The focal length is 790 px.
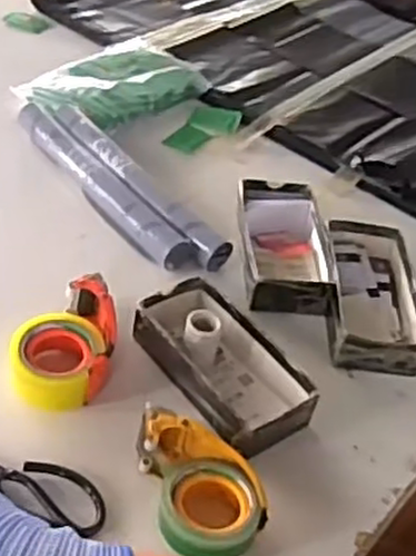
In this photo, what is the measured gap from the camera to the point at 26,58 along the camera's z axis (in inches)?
55.58

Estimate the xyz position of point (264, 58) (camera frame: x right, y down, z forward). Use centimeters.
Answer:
(10.6, -42.2, 153.3)

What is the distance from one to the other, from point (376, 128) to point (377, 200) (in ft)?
0.667

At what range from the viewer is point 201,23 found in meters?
1.583

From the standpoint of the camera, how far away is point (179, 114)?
1352 millimetres

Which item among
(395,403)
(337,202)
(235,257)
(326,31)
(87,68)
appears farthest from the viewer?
(326,31)

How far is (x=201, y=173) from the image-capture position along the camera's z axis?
1265 mm

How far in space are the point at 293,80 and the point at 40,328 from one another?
2.610 feet

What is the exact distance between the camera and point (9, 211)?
1119 mm

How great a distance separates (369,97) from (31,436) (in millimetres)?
937

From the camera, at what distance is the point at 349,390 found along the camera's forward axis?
3.055ft

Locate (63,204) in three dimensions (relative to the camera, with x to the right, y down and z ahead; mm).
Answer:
(-208, -106, 1119)

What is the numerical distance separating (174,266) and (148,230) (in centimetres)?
6.0

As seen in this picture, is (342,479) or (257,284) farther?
(257,284)

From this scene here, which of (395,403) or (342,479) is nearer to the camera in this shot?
(342,479)

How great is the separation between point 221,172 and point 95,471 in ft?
1.998

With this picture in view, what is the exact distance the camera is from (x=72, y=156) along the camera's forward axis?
1152 mm

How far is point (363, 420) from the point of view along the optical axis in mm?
913

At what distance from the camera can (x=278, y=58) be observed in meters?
1.539

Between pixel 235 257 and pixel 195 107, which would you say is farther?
pixel 195 107

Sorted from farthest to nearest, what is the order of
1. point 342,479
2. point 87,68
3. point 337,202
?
point 87,68, point 337,202, point 342,479

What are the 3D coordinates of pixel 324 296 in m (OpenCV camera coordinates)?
(0.146, 0.024, 1.018)

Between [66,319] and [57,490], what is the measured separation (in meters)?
0.197
